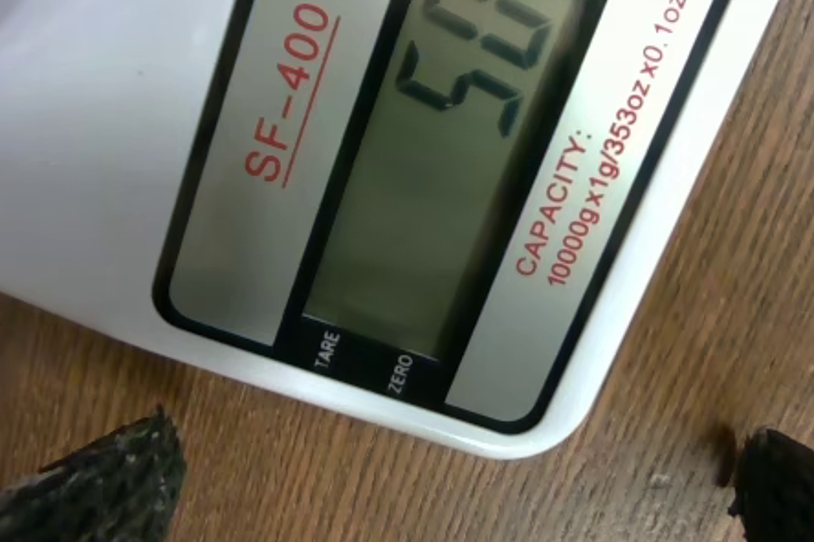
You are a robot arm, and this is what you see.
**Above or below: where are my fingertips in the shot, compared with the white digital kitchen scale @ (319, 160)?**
below

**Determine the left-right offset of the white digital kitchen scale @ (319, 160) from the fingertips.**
left: 1.8 centimetres

